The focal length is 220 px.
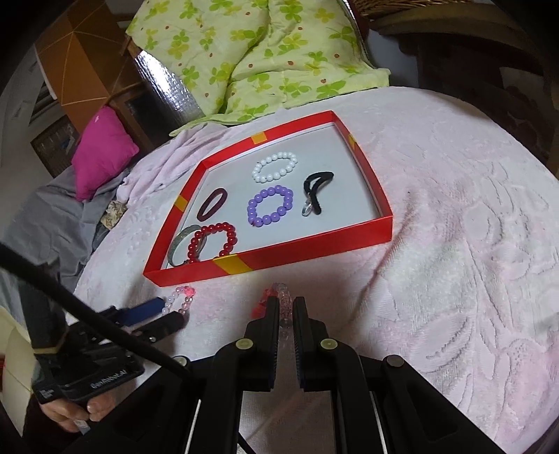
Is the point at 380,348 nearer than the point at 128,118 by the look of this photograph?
Yes

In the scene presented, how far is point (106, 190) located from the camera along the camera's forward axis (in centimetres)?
63.8

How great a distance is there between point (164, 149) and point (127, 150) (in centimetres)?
27.5

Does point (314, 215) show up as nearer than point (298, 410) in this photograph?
No

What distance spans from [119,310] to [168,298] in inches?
2.51

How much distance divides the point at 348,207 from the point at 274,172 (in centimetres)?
12.8

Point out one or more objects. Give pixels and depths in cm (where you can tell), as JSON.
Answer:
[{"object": "pink-and-white bead bracelet", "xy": [180, 298]}, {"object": "green floral quilt", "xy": [258, 56]}, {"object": "pink cushion", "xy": [101, 149]}, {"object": "red tray", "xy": [314, 240], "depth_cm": 16.0}, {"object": "clear-and-red bead bracelet", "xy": [281, 300]}]

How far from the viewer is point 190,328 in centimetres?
18.3

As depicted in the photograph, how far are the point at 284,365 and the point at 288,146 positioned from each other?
1.006ft

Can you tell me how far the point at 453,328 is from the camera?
0.101 m

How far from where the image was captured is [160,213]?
0.390m

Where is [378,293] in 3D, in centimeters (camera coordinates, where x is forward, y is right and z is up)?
(13.6, 6.6, -3.3)

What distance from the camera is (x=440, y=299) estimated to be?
117 mm

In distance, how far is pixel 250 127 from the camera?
52.7cm

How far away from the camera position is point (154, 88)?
2.368 ft

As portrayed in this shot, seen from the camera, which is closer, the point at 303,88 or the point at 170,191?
the point at 170,191

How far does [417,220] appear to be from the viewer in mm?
162

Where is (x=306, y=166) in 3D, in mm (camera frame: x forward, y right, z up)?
(264, 30, 103)
